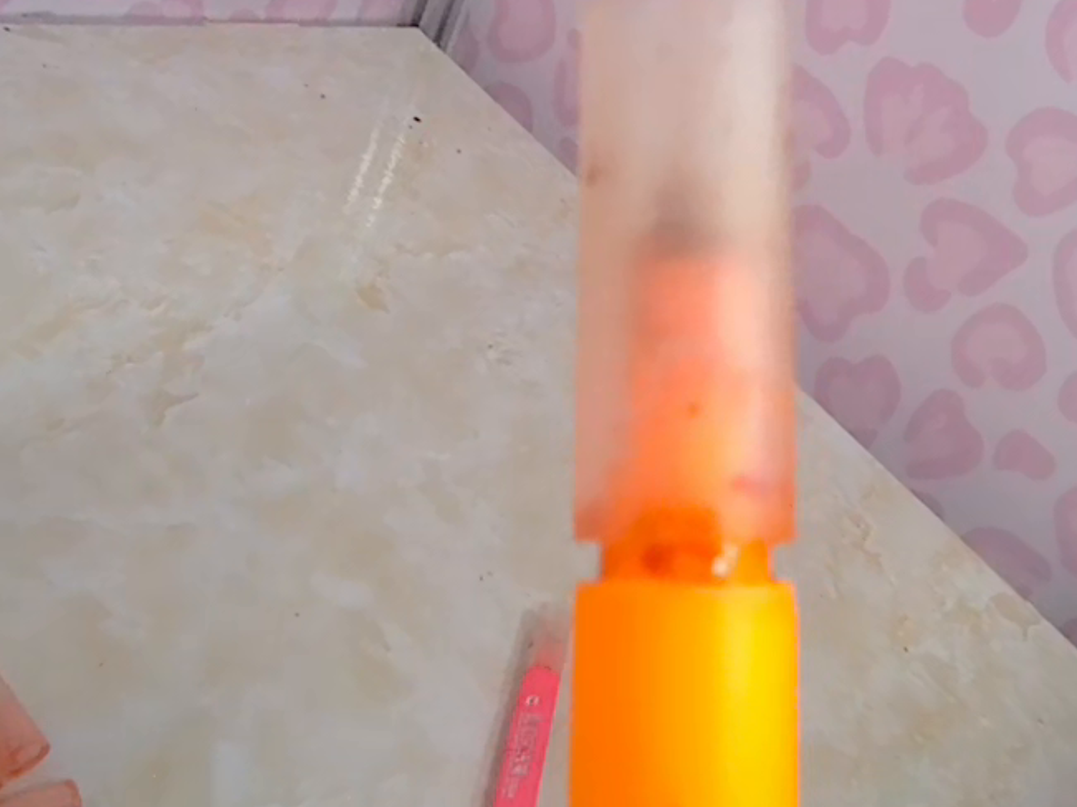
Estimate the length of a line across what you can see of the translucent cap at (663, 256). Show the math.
True size ≈ 1.4 cm
Edge pixels: (581, 256), (789, 256)
Apparent size = 789 − 581 = 208 px
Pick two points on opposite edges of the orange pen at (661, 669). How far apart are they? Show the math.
True size ≈ 1.4 cm
Edge pixels: (575, 668), (797, 671)
Apparent size = √((797 − 575)² + (671 − 668)²) = 222 px
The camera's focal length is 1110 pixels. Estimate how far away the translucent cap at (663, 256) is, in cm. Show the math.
Depth = focal length × true size ÷ apparent size = 1110 × 1.4 ÷ 208 = 7.5 cm
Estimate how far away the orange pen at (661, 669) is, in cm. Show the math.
Depth = focal length × true size ÷ apparent size = 1110 × 1.4 ÷ 222 = 7.0 cm
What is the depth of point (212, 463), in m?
0.455
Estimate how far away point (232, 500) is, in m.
0.447
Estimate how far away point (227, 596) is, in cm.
41.4
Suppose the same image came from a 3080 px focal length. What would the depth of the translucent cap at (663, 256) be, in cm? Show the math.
Depth = focal length × true size ÷ apparent size = 3080 × 1.4 ÷ 208 = 20.7 cm
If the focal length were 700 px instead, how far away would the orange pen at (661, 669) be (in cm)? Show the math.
Depth = focal length × true size ÷ apparent size = 700 × 1.4 ÷ 222 = 4.4 cm
